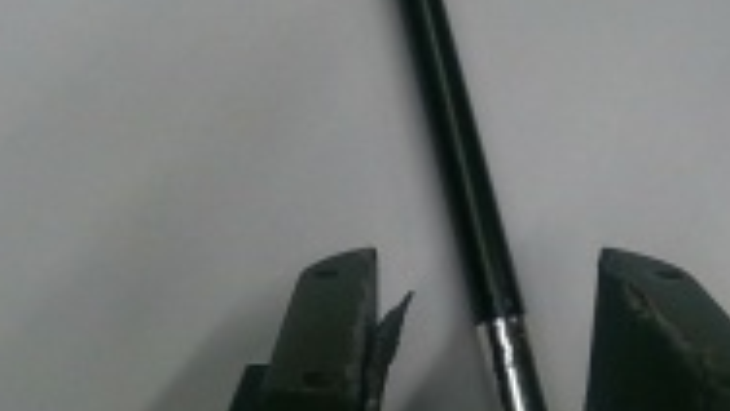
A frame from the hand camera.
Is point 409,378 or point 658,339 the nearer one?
Point 658,339.
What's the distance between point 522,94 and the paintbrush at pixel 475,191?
About 2.0 cm.
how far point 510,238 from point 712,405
About 5.9 cm.
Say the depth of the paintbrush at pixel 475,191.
About 12.7 cm.
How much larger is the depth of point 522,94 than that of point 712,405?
About 6.6 cm.
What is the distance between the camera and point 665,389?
About 7.9 cm.
